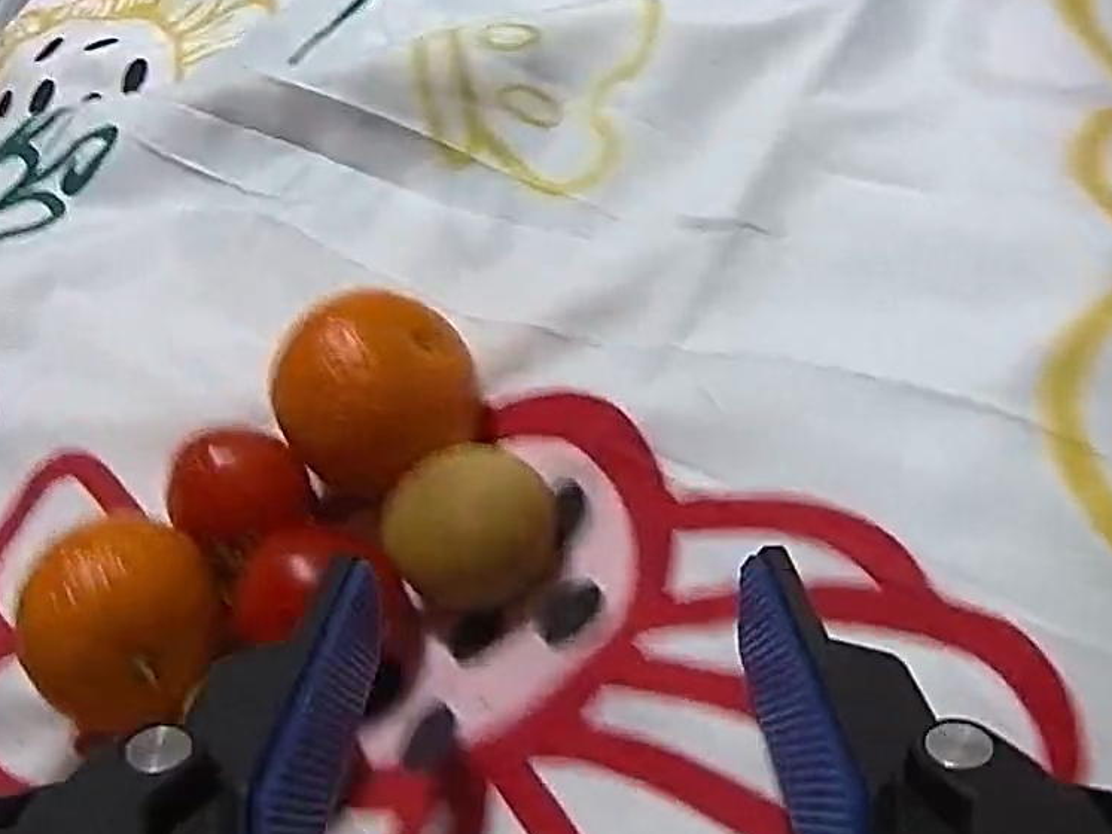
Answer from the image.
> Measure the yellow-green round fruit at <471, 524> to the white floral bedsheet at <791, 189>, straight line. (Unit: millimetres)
about 87mm
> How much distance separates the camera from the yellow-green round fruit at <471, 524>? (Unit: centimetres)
about 14.7cm
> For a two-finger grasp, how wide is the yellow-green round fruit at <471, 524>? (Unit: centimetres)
about 2.9cm
